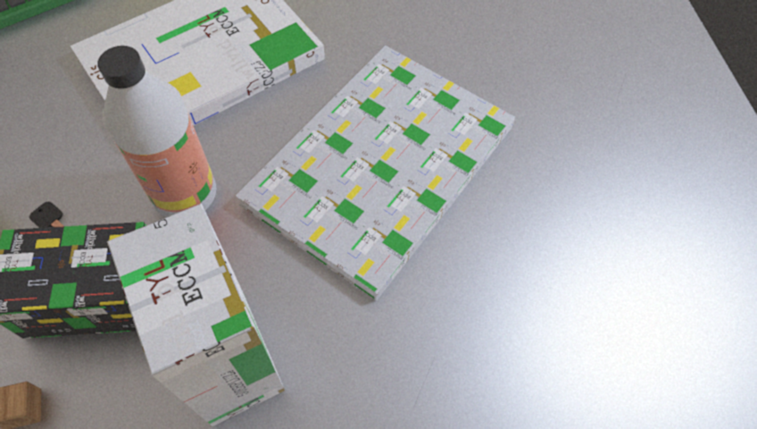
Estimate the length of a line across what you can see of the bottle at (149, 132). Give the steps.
Physical size ≈ 6.1 cm
Opposite edges: (120, 150), (186, 111)
Apparent size = √((186 - 120)² + (150 - 111)²) = 77 px
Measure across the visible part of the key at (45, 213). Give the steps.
Physical size ≈ 3.0 cm
Opposite edges: (29, 215), (61, 213)
Apparent size = √((61 - 29)² + (215 - 213)²) = 32 px
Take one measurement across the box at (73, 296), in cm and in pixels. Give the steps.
Physical size ≈ 9.2 cm
Opposite edges: (70, 226), (76, 334)
Apparent size = √((76 - 70)² + (334 - 226)²) = 108 px
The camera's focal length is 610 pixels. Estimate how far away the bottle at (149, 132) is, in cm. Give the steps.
Depth = focal length · physical size / apparent size = 610 · 6.1 / 77 = 48.3 cm
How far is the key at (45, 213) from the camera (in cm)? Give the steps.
Depth = focal length · physical size / apparent size = 610 · 3.0 / 32 = 57.2 cm
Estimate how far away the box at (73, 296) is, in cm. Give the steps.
Depth = focal length · physical size / apparent size = 610 · 9.2 / 108 = 52.0 cm
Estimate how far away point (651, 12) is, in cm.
72.8
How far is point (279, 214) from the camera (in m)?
0.563
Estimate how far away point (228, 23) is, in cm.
67.6
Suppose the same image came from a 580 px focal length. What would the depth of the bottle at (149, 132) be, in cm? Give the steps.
Depth = focal length · physical size / apparent size = 580 · 6.1 / 77 = 45.9 cm
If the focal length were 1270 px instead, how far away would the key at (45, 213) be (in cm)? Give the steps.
Depth = focal length · physical size / apparent size = 1270 · 3.0 / 32 = 119.1 cm
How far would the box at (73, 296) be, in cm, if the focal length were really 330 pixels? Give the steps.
Depth = focal length · physical size / apparent size = 330 · 9.2 / 108 = 28.1 cm
